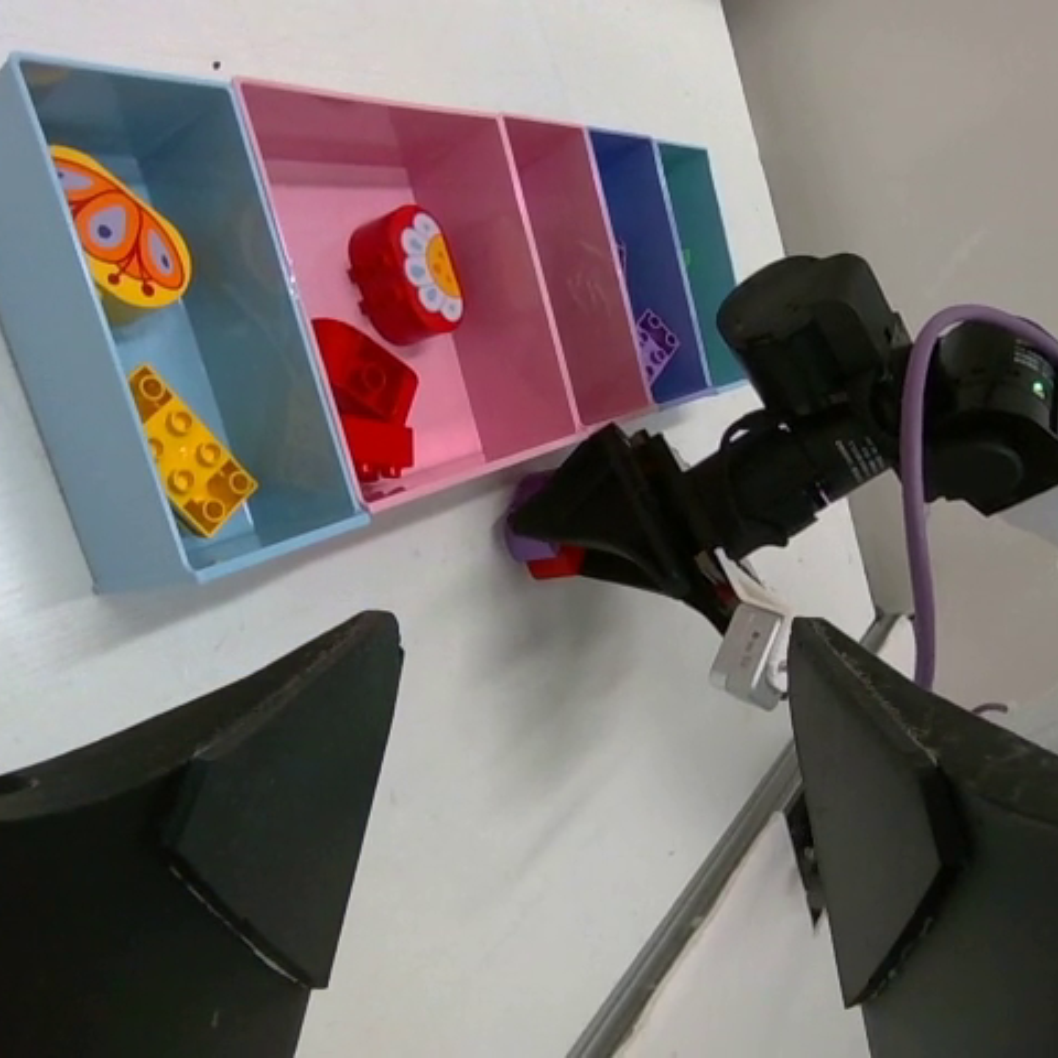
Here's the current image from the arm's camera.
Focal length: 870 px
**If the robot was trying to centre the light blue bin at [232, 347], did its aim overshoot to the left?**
no

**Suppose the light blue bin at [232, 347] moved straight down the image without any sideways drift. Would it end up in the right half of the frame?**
no

